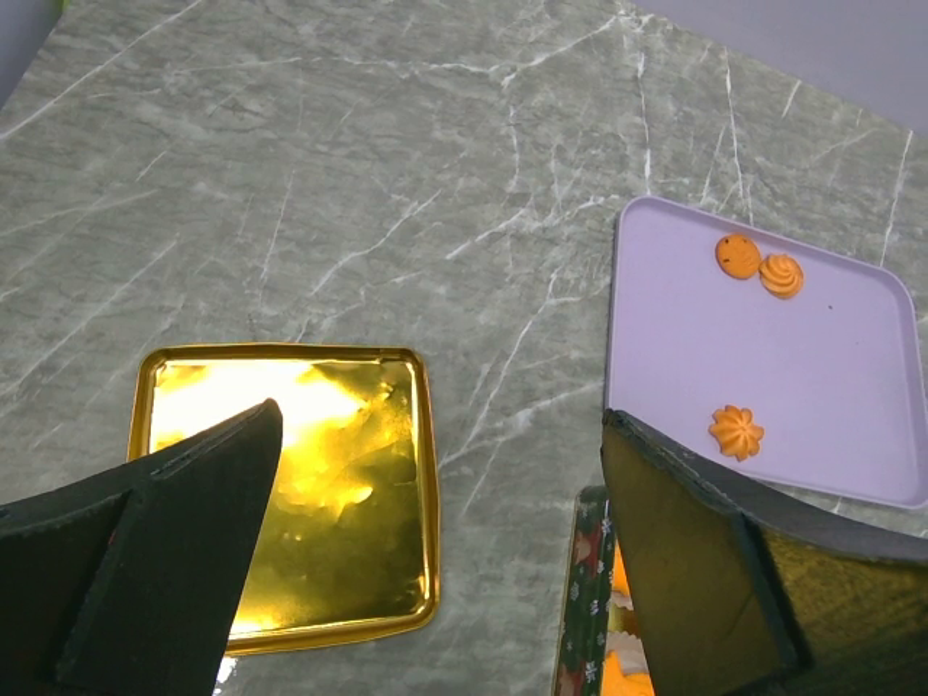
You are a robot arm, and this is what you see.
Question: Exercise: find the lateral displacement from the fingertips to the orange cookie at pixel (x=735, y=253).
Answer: Looks like 24.0 centimeters to the right.

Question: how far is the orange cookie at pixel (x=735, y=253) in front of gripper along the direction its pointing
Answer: The orange cookie at pixel (x=735, y=253): 30.0 centimeters.

